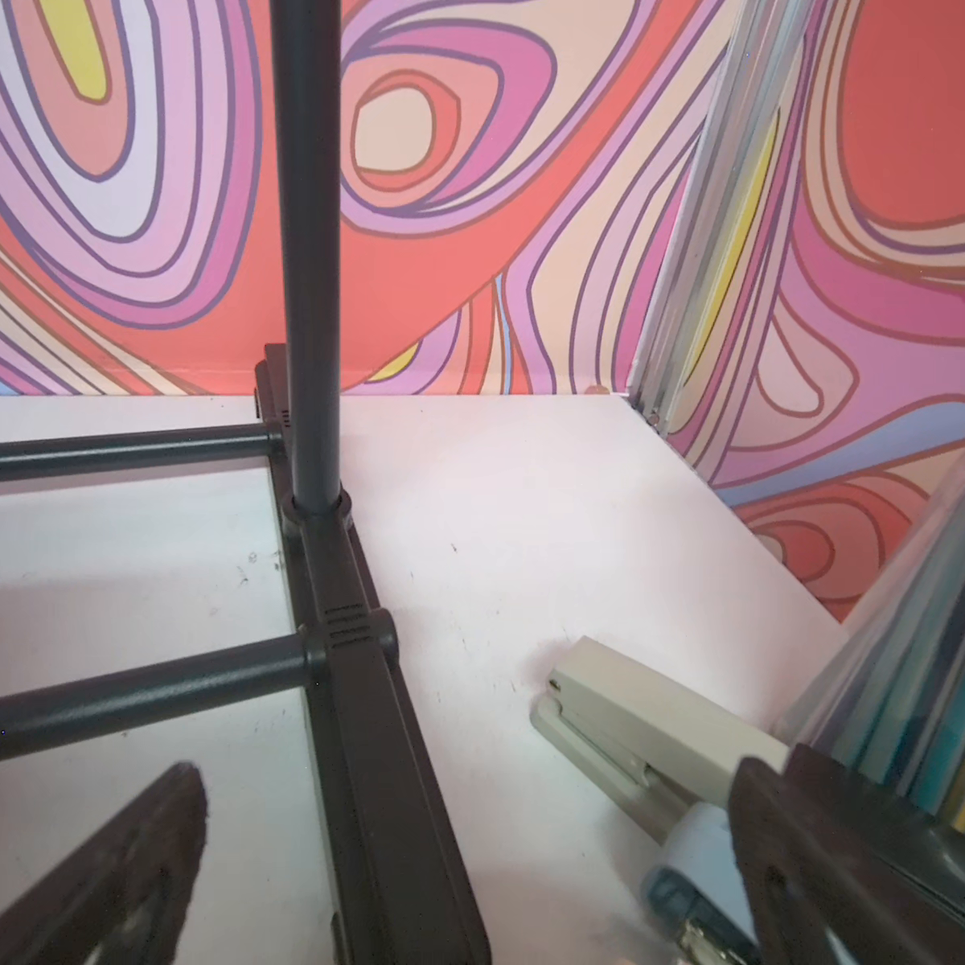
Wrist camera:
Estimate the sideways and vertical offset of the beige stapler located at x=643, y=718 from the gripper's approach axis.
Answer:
right: 60 mm; down: 68 mm
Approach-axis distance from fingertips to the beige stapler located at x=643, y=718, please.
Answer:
75 mm
